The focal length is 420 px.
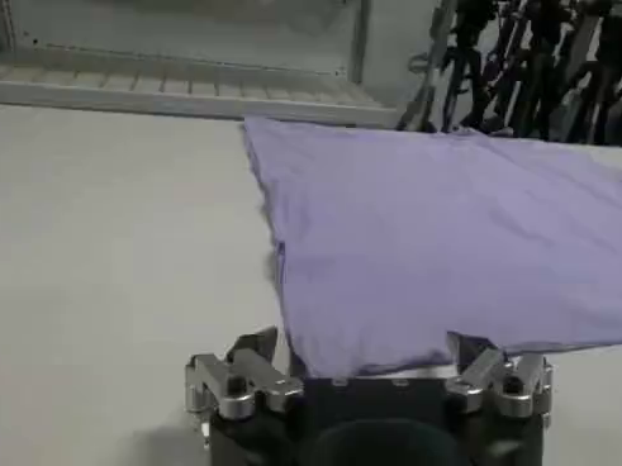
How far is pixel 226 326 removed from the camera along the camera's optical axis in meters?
0.237

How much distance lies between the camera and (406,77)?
4.412 feet

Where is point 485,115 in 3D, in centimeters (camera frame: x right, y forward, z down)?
(53.3, 124.6, -35.7)

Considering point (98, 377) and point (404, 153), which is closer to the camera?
point (98, 377)

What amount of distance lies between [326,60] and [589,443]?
125.9cm

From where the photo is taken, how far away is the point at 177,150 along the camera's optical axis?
45.9cm

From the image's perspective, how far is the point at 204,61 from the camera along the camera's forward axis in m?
1.205

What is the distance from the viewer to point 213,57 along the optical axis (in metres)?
1.206

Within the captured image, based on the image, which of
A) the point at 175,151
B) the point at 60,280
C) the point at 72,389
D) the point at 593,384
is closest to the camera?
the point at 72,389

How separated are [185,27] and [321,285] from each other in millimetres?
1109

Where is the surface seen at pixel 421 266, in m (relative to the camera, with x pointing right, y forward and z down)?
(0.084, 0.312, 0.026)

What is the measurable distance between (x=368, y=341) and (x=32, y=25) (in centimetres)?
123.6

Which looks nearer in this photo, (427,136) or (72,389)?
(72,389)

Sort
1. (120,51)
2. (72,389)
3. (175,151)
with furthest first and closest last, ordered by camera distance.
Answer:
(120,51)
(175,151)
(72,389)

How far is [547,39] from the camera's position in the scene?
1187 mm

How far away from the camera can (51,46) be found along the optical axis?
110.2 centimetres

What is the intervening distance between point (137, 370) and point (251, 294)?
80 mm

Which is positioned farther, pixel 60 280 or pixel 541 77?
pixel 541 77

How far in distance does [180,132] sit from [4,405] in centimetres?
38.3

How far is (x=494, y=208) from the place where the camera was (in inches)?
16.79

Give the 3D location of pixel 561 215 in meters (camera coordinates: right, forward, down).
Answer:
(0.269, 0.430, -0.018)

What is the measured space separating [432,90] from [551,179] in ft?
1.483

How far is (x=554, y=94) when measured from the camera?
142.0 centimetres
